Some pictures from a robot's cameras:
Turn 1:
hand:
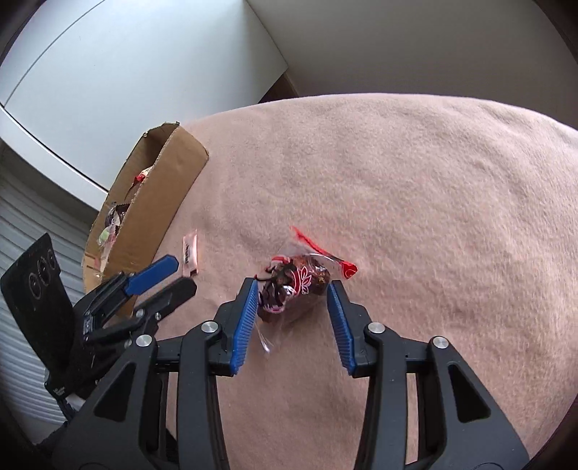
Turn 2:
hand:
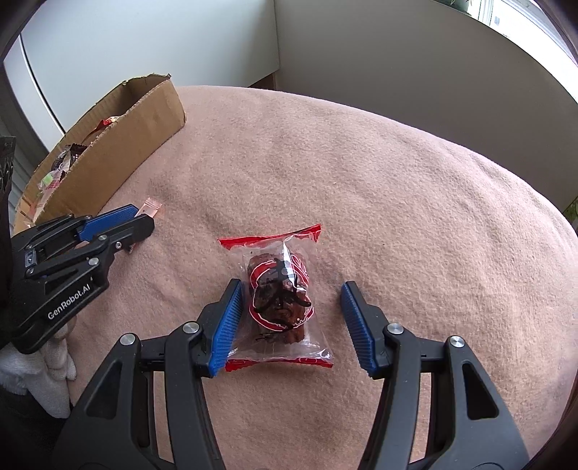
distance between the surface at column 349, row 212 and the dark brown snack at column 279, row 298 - 8.3 cm.
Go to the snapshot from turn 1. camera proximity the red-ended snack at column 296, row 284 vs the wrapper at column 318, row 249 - The red-ended snack.
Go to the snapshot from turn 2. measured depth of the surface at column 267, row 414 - 9.5 cm.
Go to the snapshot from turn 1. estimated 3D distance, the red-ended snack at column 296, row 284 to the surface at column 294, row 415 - 9.3 cm.
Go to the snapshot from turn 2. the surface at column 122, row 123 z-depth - 16.7 cm.
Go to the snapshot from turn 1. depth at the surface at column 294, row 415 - 11.1 cm.
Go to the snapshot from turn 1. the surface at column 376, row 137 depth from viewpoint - 17.4 cm.
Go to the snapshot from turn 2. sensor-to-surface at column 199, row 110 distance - 25.0 cm.
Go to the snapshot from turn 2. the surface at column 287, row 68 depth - 59.7 cm.
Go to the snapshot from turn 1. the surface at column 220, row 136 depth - 29.5 cm.
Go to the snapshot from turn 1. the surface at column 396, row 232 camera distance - 13.6 cm.
